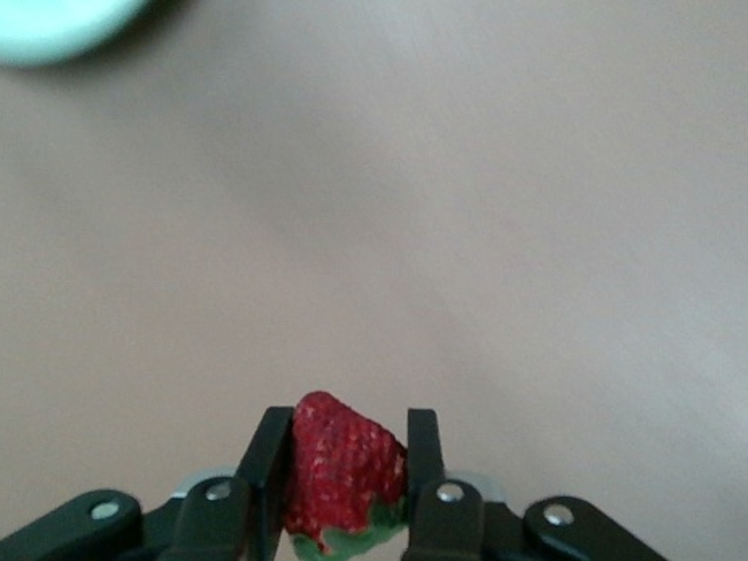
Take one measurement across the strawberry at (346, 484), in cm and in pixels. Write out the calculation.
Actual span: about 3.1 cm
Edge pixels: (344, 559), (350, 408)
Span in pixels = sqrt((350 - 344)^2 + (559 - 408)^2) = 151 px
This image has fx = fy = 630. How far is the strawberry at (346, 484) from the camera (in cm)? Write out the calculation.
Depth = focal length * actual span / span in pixels = 630 * 3.1 / 151 = 12.9 cm
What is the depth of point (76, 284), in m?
0.356
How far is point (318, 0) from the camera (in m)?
0.322
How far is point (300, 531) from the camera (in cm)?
13.3
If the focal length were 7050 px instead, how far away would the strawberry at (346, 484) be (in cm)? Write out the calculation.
Depth = focal length * actual span / span in pixels = 7050 * 3.1 / 151 = 144.7 cm
